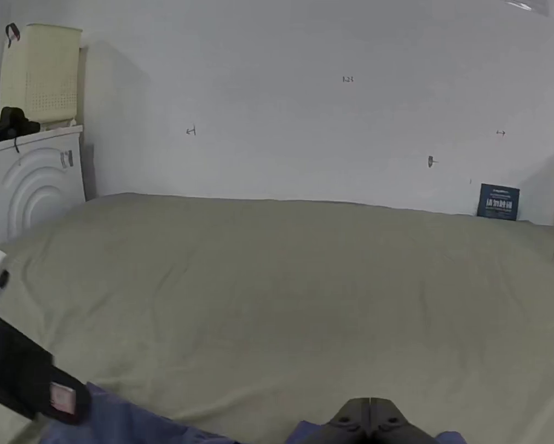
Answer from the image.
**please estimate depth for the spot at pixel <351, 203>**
1.127 m

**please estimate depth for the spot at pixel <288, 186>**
1.242 m

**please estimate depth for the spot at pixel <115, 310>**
0.468 m

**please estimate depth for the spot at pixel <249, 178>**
1.280 m

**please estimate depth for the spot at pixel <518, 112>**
0.899 m

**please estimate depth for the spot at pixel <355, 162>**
1.144 m

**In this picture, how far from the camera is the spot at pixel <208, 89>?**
1.235 m

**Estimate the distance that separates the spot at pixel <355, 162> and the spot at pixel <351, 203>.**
0.160 m

